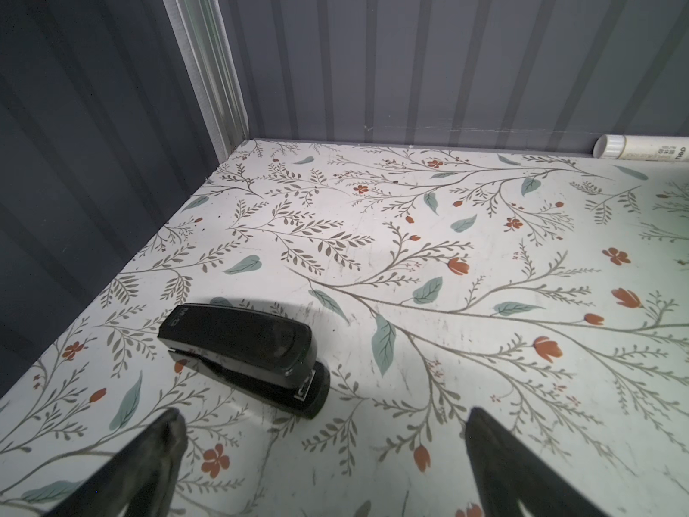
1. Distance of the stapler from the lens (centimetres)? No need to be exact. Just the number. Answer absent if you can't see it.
14
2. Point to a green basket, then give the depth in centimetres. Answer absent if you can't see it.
absent
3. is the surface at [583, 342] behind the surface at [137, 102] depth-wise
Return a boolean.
False
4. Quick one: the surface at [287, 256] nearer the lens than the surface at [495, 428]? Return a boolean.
False
